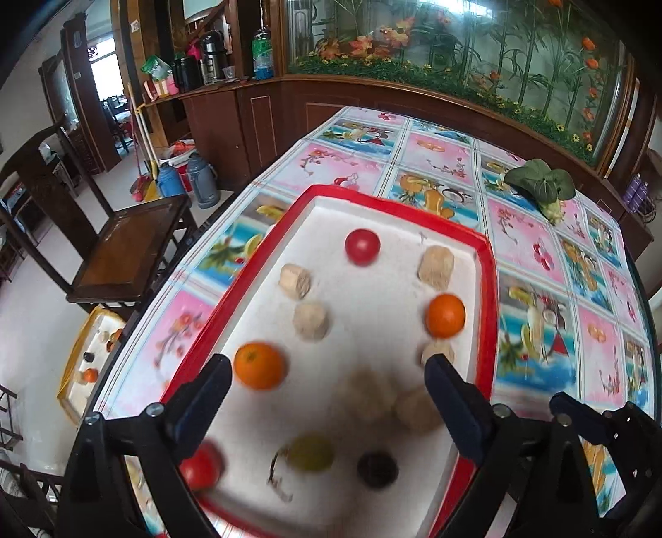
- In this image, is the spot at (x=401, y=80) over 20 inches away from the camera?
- Yes
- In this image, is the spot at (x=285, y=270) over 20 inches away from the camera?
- No
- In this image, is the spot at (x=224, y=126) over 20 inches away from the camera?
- Yes
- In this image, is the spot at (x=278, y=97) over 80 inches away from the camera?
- No
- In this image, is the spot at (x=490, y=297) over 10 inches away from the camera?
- No
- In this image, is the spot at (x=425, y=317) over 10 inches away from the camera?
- No
